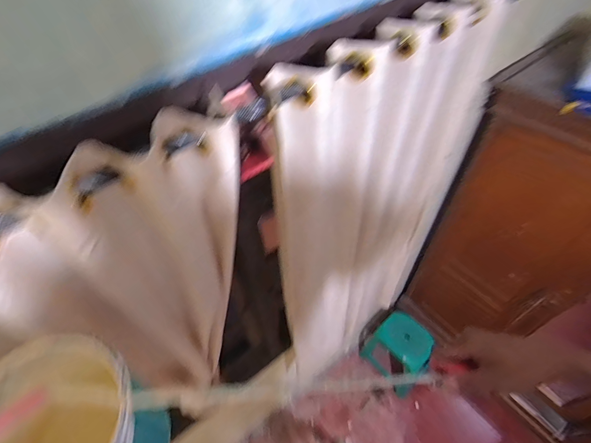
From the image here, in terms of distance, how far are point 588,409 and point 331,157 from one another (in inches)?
79.46

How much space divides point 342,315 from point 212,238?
1.328 metres

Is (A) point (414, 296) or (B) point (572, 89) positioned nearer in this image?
(B) point (572, 89)

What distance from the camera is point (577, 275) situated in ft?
4.848

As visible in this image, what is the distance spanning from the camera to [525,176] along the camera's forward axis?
1.338 metres

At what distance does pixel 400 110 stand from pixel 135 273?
0.653 metres

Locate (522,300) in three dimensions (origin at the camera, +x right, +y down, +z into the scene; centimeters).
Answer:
(116.9, 40.4, 171.8)

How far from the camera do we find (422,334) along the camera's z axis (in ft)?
7.075

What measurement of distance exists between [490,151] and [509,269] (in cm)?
67.3

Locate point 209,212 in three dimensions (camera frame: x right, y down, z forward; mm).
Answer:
(-157, -17, 572)

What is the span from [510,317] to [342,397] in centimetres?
122.9

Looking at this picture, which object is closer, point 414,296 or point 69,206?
point 69,206

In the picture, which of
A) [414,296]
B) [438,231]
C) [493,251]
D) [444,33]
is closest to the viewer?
[444,33]

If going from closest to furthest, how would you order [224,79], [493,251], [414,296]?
[224,79] → [493,251] → [414,296]

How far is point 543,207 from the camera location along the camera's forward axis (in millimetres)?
1385

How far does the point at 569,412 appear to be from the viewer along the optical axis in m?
1.736

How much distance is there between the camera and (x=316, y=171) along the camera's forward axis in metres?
0.682

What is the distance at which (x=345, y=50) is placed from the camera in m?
0.548

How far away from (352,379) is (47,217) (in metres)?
2.457

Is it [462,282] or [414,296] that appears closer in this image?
[462,282]

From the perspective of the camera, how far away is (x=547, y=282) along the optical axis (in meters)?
1.589

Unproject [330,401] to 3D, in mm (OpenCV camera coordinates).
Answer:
(243, 1274, 2320)

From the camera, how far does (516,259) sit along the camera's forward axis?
5.381 ft
